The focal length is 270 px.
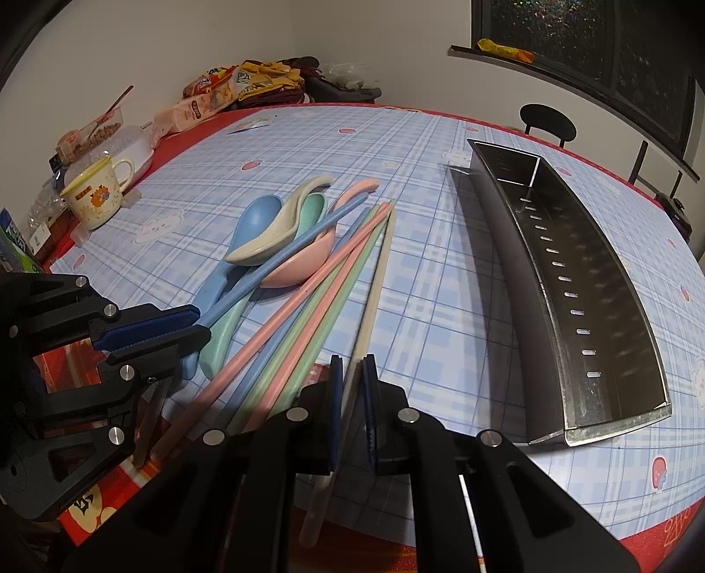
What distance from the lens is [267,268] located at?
143mm

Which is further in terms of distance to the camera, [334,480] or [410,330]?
[410,330]

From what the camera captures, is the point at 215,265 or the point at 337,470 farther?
the point at 215,265

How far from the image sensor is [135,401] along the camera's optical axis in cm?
8.0

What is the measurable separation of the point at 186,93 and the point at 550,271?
98.8 centimetres

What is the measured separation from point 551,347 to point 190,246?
10.39 inches

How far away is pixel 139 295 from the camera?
0.175m

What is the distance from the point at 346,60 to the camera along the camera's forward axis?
0.935 meters

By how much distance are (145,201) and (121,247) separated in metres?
0.108

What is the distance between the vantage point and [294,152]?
31.9 cm

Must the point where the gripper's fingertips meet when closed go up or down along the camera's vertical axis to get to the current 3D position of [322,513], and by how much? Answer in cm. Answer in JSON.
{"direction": "down", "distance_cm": 5.8}

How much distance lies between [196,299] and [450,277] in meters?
0.161

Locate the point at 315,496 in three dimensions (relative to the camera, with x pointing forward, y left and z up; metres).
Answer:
(0.093, 0.015, -0.088)

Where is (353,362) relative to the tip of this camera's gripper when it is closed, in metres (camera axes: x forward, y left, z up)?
(0.006, 0.000, 0.001)

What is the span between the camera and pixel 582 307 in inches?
5.73

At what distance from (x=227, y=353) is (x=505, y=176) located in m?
0.322

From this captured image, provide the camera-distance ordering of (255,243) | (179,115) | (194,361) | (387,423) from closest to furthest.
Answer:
(387,423) → (194,361) → (255,243) → (179,115)

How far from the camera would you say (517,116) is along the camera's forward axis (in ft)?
2.803

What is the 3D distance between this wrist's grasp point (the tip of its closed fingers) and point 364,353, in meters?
0.012

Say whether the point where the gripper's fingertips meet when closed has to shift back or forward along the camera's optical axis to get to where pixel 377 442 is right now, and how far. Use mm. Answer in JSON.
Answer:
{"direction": "back", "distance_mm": 57}

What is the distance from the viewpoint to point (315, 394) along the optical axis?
0.314ft

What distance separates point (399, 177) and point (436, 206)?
5.9cm

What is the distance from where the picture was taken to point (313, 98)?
82.1 centimetres

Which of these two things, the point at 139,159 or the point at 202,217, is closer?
the point at 202,217

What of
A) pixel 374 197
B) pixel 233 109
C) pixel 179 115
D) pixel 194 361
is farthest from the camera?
pixel 233 109

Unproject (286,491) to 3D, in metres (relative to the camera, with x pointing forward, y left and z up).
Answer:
(0.053, 0.016, -0.049)

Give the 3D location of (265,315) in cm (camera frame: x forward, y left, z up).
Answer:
(15.8, 5.1, -1.3)
